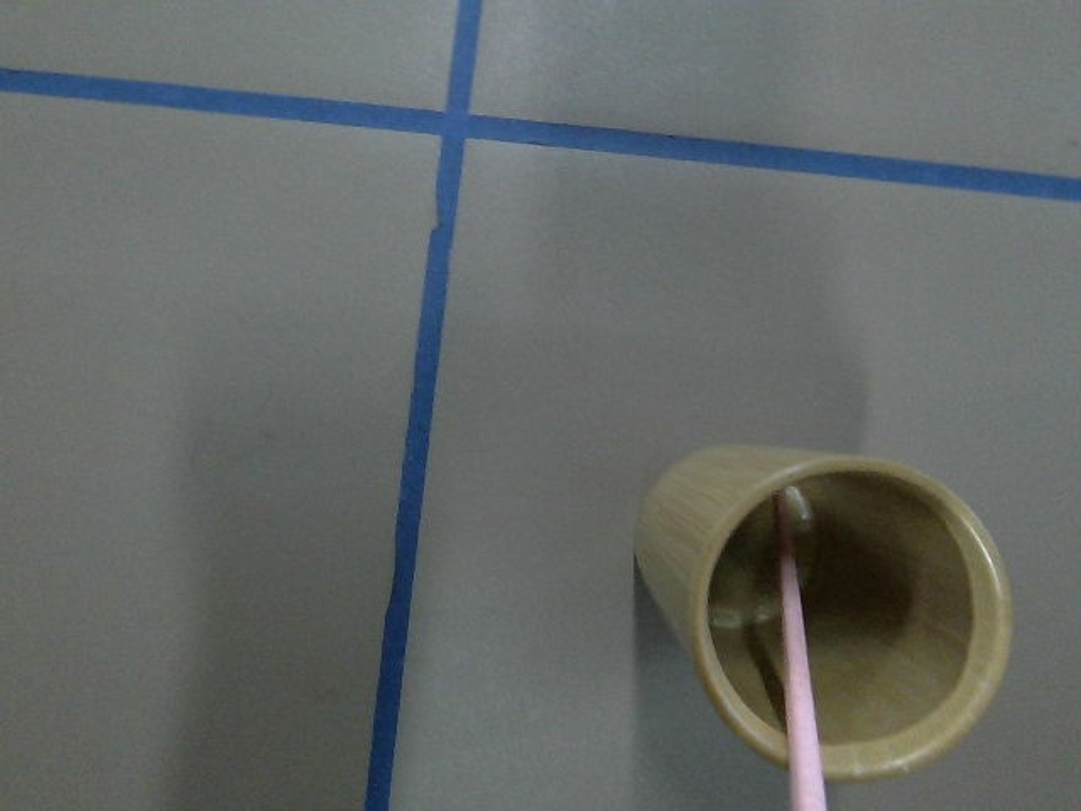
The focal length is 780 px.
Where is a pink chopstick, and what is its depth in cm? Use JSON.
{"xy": [804, 756], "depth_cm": 18.7}
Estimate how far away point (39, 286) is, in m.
0.326
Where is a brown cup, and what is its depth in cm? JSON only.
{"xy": [902, 575], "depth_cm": 24.5}
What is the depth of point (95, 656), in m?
0.324
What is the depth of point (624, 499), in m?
0.326
